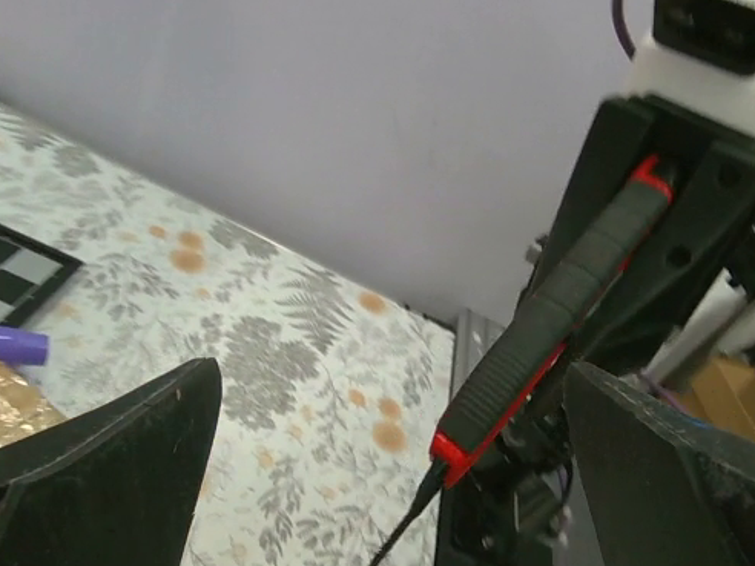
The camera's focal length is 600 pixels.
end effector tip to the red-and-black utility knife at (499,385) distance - 4.8 cm
